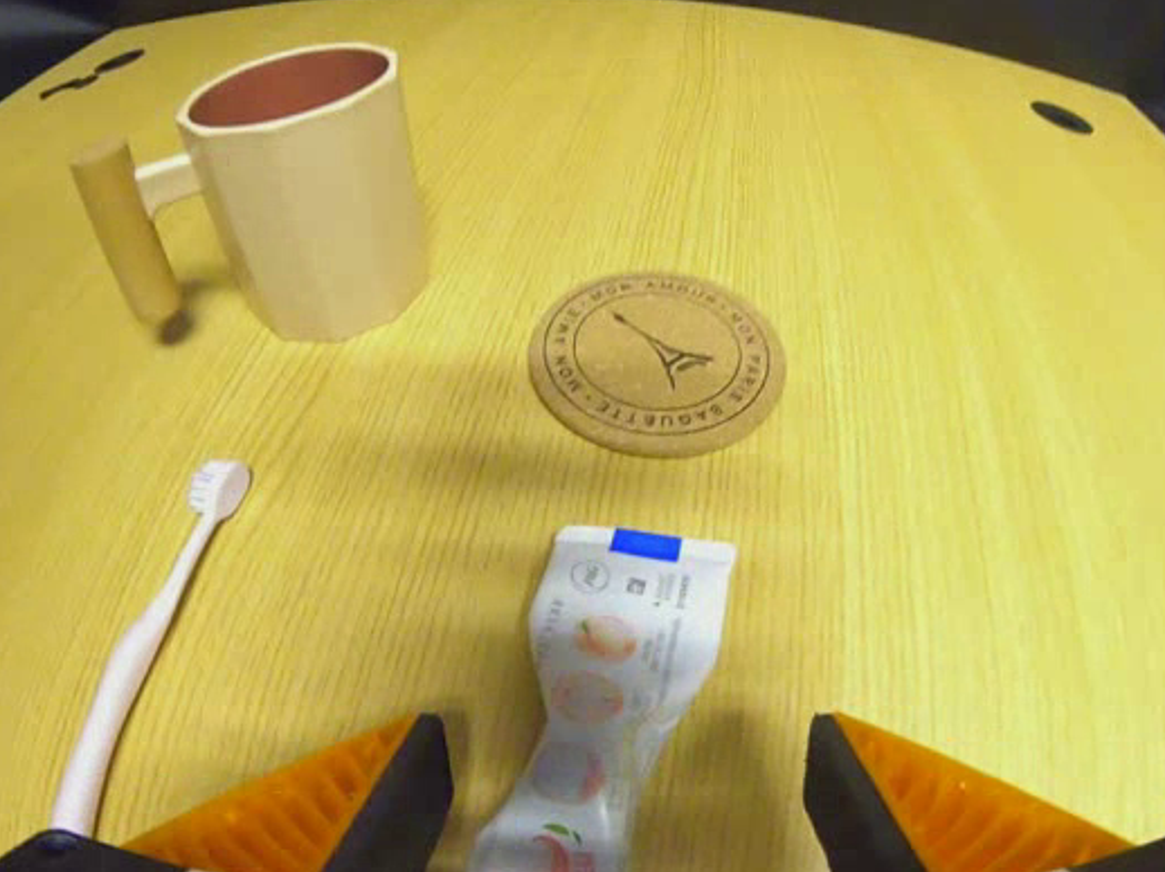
the round coaster at (657, 358) to the toothpaste tube at (628, 605) straight line (cm)	11.0
which nearer the toothpaste tube at (628, 605) vs the round coaster at (657, 358)	toothpaste tube
dist the toothbrush at (219, 482) to the cup at (297, 144) (cm)	12.0
